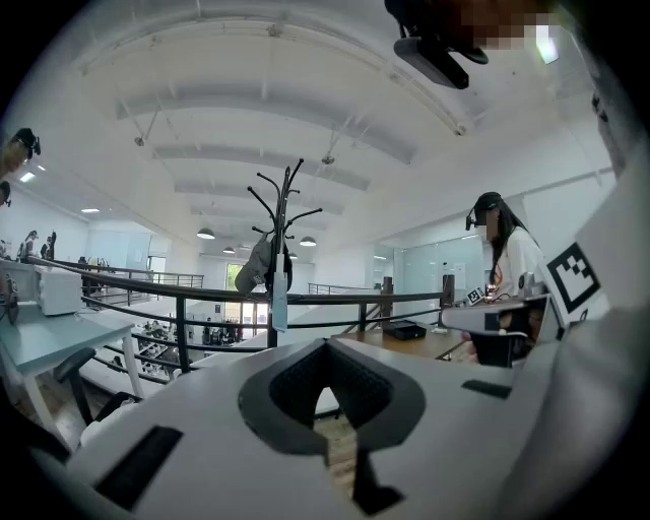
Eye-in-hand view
Operator: Where along the depth axis is pixel (255, 268), counting from the camera? Answer in m.
Robot: 0.689 meters
Operator: In this picture, how far from the camera is the umbrella at pixel (280, 298)? Answer in m.
Robot: 0.661 meters
Operator: Please verify whether the lens is less than 1.9 meters from the coat stand at pixel (282, 219). Reply YES or NO.
Robot: YES
Operator: Could you estimate how far pixel (267, 282) is from the camera? Answer in m.
Robot: 0.752 meters
Operator: Of pixel (344, 386) and pixel (253, 258), which is a longer way from the camera?
Robot: Pixel (253, 258)
Operator: For this image, determine the depth of pixel (349, 336). Answer in m.
Robot: 1.167 meters
